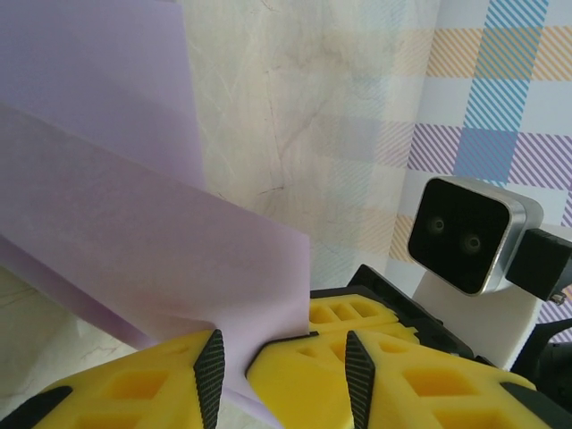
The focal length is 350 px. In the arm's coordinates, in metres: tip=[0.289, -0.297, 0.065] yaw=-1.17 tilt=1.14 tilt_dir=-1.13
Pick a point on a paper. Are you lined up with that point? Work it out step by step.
Paper: at (180, 261)
Spot straight below the gripper: (230, 330)
Gap right in the image ≈ -0.008 m
Gap up in the image ≈ 0.025 m
Image right, in the arm's axes = (cos(yaw), sin(yaw)) = (cos(-1.17), sin(-1.17)) = (0.390, -0.921)
Image up, in the arm's axes = (-sin(yaw), cos(yaw)) = (0.921, 0.390)
Move = gap right × image right + gap up × image up = -0.008 × (0.390, -0.921) + 0.025 × (0.921, 0.390) = (0.020, 0.017) m
Goal = tip + move = (0.289, -0.297) + (0.020, 0.017) = (0.309, -0.280) m
Length of the move = √(0.020² + 0.017²) = 0.026 m
Lined up (within 0.02 m)? 0.026 ≥ 0.02, so no
